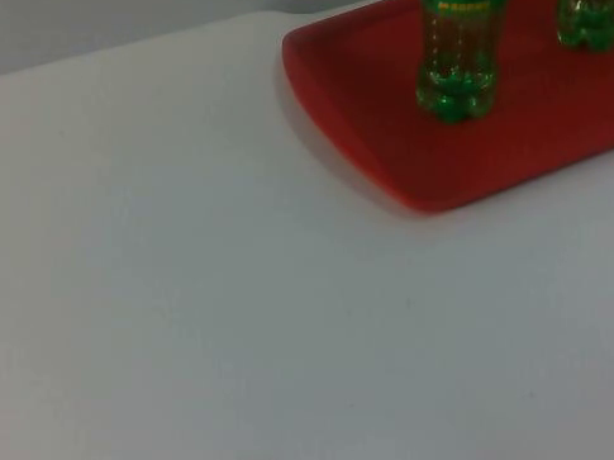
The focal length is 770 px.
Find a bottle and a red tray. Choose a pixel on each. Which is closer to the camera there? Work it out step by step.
Bottle: at (463, 14), depth ≈ 53.8 cm
Red tray: at (567, 107), depth ≈ 61.5 cm
Comparison: 53.8 < 61.5
Closer to the camera: bottle
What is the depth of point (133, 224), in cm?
57.6
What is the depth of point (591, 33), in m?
0.649
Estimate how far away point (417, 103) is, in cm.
63.3
